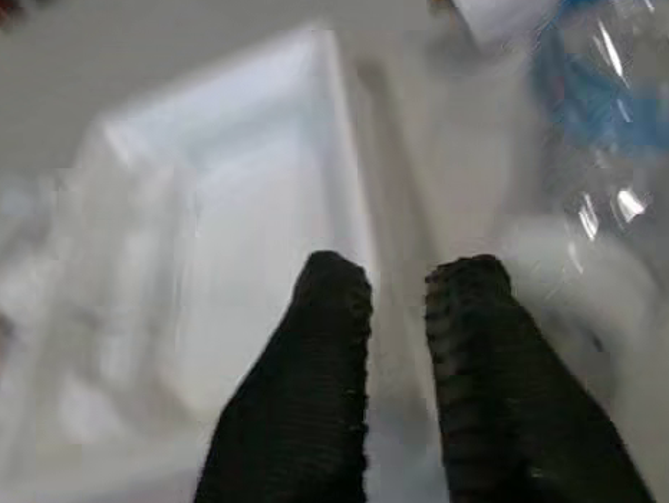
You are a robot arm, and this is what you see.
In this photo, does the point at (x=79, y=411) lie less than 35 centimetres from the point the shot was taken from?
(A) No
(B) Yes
B
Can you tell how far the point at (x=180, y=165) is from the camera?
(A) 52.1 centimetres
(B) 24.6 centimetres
B
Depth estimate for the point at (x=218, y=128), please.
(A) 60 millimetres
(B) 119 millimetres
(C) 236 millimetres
C
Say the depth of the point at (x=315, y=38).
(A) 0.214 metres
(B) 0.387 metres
A
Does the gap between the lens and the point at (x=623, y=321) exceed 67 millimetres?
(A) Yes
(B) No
A
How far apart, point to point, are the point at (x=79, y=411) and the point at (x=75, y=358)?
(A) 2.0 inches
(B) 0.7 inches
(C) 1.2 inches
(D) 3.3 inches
B
